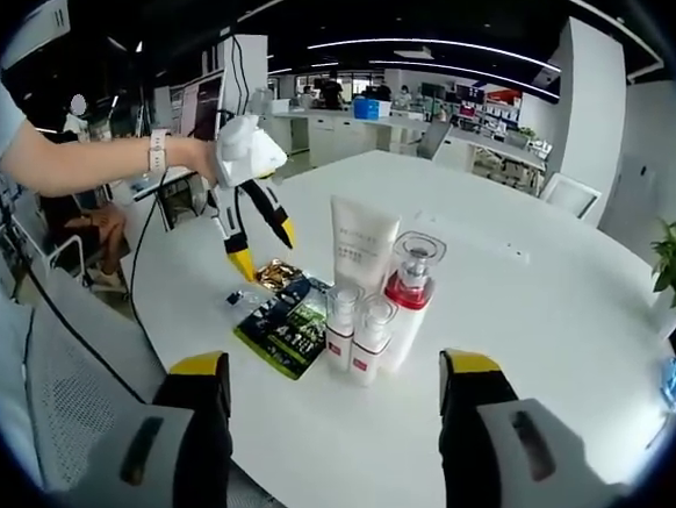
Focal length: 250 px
Question: point x=349, y=142 vs point x=480, y=317, which is further away
Reply in plain English.
Answer: In this photo, of point x=349, y=142 and point x=480, y=317, the more distant one is point x=349, y=142.

Question: Find which of point x=167, y=138 and point x=153, y=98 lies farther from the camera. Reply in plain English.
Answer: As for point x=167, y=138 and point x=153, y=98, the farther away is point x=153, y=98.

Question: Which object has the greater depth, point x=313, y=112 or point x=404, y=123? Reply in plain English.
Answer: Of point x=313, y=112 and point x=404, y=123, the one sitting further away is point x=313, y=112.

Question: I'd like the distance from the camera to point x=145, y=143. (in meters) No need to be exact. Reply in plain English.
Answer: The range from the camera to point x=145, y=143 is 0.2 m.

Question: How far are point x=145, y=143 and point x=153, y=98 from each other (meters)? No need to be exact. Reply in plain English.
Answer: The direct distance between point x=145, y=143 and point x=153, y=98 works out to 5.5 m.

